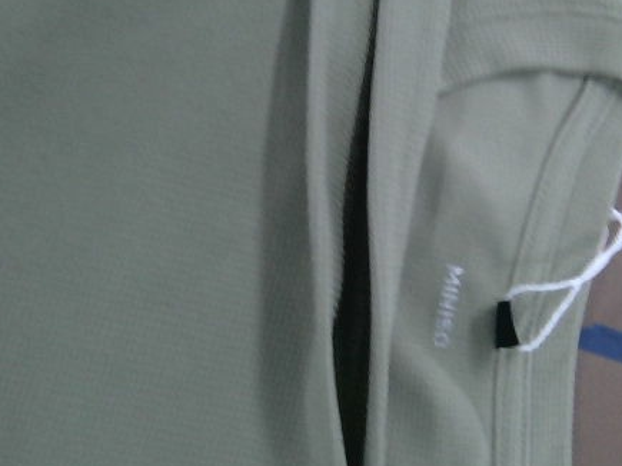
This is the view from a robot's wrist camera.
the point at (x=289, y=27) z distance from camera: 20.8 cm.
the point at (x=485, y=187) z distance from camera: 20.8 cm.
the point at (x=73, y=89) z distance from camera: 19.9 cm.
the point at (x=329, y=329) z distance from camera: 19.7 cm.
